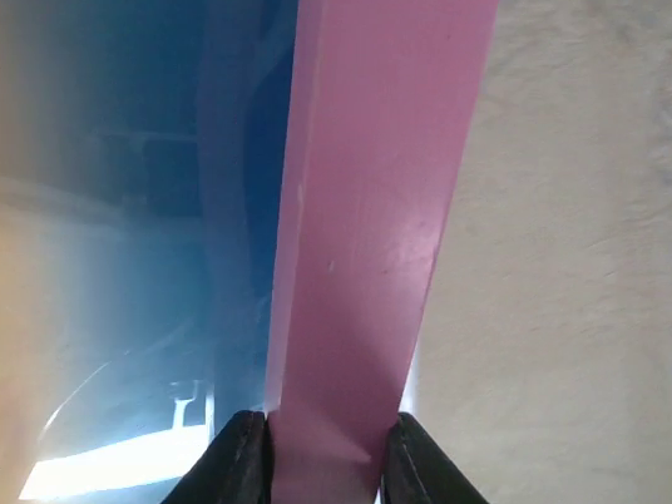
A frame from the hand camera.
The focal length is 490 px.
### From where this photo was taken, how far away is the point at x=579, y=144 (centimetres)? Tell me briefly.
The camera is separated from the point at x=579, y=144 by 19.6 centimetres.

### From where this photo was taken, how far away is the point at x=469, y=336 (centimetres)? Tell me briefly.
The camera is separated from the point at x=469, y=336 by 19.2 centimetres.

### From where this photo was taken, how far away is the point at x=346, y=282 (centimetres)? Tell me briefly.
The camera is separated from the point at x=346, y=282 by 7.3 centimetres.

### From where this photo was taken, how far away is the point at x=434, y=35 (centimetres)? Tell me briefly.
The camera is separated from the point at x=434, y=35 by 6.2 centimetres.

